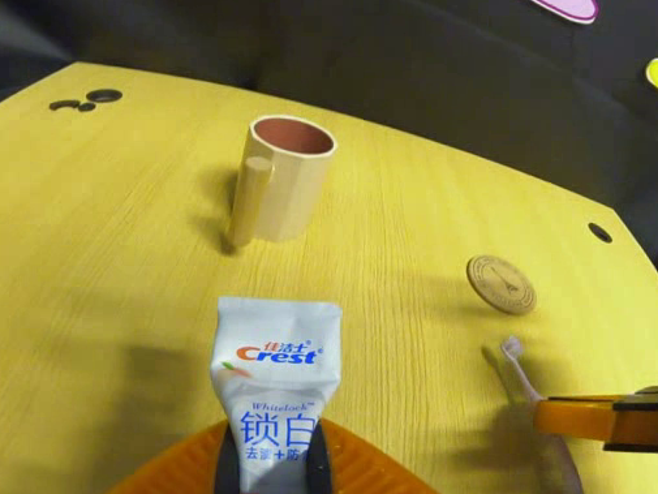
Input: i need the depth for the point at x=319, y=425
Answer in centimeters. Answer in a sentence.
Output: From the viewpoint of this photo, the point at x=319, y=425 is 12.7 cm away.
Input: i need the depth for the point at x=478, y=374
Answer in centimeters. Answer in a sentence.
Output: From the viewpoint of this photo, the point at x=478, y=374 is 32.6 cm away.
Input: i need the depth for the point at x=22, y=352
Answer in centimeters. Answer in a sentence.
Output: From the viewpoint of this photo, the point at x=22, y=352 is 21.6 cm away.
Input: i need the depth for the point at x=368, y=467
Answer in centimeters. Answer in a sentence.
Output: From the viewpoint of this photo, the point at x=368, y=467 is 10.5 cm away.
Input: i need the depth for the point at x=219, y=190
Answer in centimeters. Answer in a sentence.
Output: From the viewpoint of this photo, the point at x=219, y=190 is 41.3 cm away.
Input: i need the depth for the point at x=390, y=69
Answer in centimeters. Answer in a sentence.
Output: From the viewpoint of this photo, the point at x=390, y=69 is 56.1 cm away.
